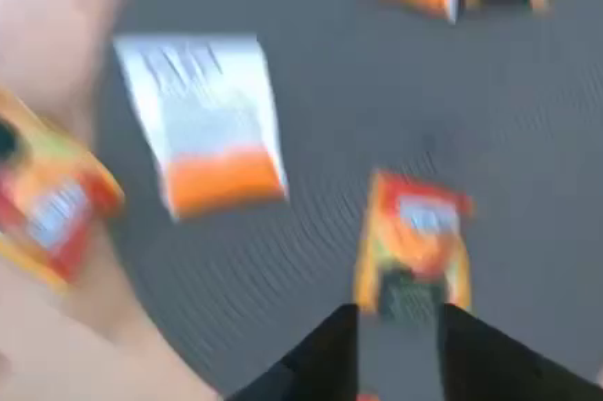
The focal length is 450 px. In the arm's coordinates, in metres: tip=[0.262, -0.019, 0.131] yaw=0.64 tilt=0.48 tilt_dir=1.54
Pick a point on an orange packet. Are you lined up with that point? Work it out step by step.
Orange packet: at (414, 245)
Going straight down, the gripper lands at: (300, 289)
Gap right in the image: about 0.063 m
Gap up in the image: about 0.024 m
Image right, in the arm's axes = (cos(yaw), sin(yaw)) = (cos(0.64), sin(0.64)) = (0.802, 0.597)
Image up, in the arm's axes = (-sin(yaw), cos(yaw)) = (-0.597, 0.802)
Move = gap right * image right + gap up * image up = 0.063 * (0.802, 0.597) + 0.024 * (-0.597, 0.802) = (0.036, 0.057) m
New position = tip + move = (0.262, -0.019) + (0.036, 0.057) = (0.298, 0.038) m
Length of the move = sqrt(0.036^2 + 0.057^2) = 0.067 m
Lined up (within 0.02 m)? 0.067 >= 0.02, so no
